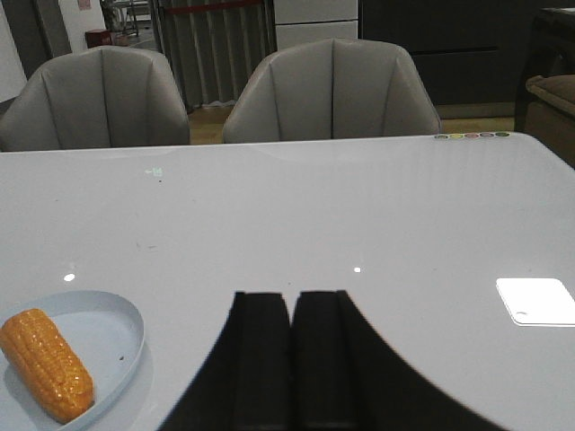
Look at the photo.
Prompt: Okay, how far behind pixel x=145, y=294 does pixel x=70, y=81 sit?
Response: Looks like 27.3 in.

Prompt: What's the camera's distance to pixel x=480, y=145?
Response: Around 32.2 in.

Prompt: I need the actual distance from pixel x=412, y=416 to pixel x=480, y=145, not the on-screen one.
Response: Just about 32.8 in.

